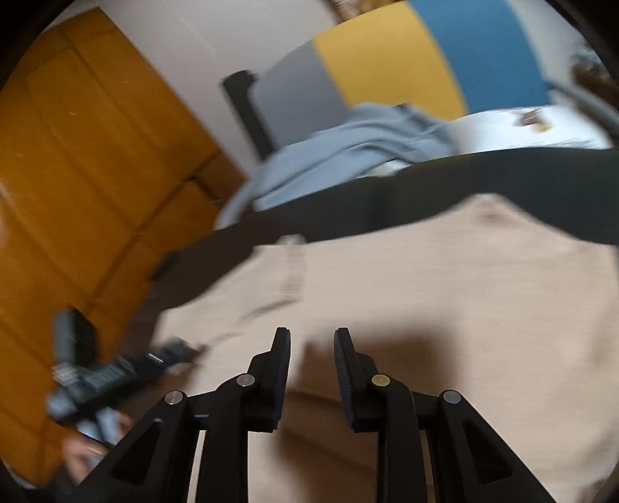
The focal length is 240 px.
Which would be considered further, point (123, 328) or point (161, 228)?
point (161, 228)

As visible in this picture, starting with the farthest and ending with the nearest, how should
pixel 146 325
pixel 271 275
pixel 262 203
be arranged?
pixel 262 203, pixel 146 325, pixel 271 275

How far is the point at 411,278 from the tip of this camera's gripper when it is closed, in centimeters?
9.2

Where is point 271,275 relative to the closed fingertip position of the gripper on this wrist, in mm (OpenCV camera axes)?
(-43, -32, 134)

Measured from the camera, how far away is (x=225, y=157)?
135.8cm

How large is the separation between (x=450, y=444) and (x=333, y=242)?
214mm

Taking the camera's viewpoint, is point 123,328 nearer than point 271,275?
No

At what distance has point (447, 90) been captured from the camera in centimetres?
48.6

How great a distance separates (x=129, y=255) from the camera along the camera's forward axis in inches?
34.48

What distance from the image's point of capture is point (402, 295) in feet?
0.545

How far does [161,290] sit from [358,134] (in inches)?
28.02

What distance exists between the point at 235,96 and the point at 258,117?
19.3 centimetres

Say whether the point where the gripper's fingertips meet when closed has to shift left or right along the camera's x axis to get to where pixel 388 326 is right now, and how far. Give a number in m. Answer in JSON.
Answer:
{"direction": "right", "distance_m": 0.053}

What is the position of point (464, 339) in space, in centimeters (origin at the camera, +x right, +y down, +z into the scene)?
(9.4, 4.2, 11.9)

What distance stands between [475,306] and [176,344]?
283mm

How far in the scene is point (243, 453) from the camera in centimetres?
4.5

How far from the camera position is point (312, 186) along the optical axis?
0.627 meters

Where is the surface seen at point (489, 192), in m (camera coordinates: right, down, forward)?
(0.191, -0.084, 0.189)

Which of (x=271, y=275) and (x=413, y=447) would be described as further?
(x=271, y=275)

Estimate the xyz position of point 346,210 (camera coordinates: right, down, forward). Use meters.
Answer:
(0.050, -0.083, 0.313)

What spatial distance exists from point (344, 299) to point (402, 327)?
0.185 ft

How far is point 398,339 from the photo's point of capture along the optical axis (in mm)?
145

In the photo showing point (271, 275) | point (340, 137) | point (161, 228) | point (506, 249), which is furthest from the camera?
point (161, 228)

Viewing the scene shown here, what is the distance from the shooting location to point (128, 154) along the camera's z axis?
2.770 feet

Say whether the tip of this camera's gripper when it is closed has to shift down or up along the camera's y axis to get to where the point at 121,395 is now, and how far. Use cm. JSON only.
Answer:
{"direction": "down", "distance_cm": 11.3}

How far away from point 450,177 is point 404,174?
0.234ft

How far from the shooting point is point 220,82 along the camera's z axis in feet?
3.126
